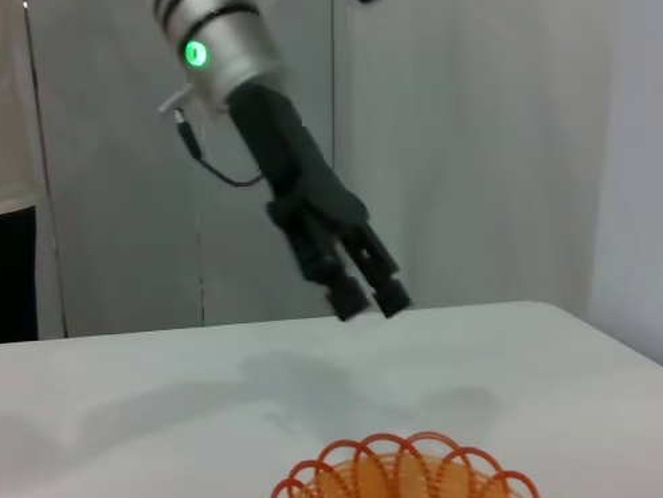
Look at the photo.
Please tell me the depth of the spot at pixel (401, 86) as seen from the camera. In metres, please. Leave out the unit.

1.651

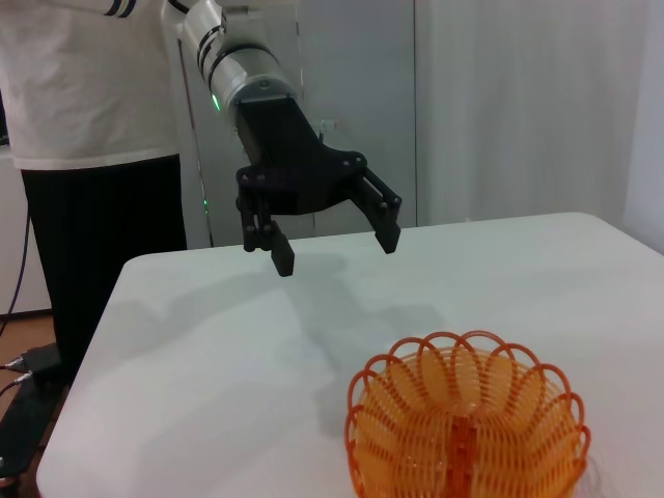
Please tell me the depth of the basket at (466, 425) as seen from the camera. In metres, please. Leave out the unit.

0.430

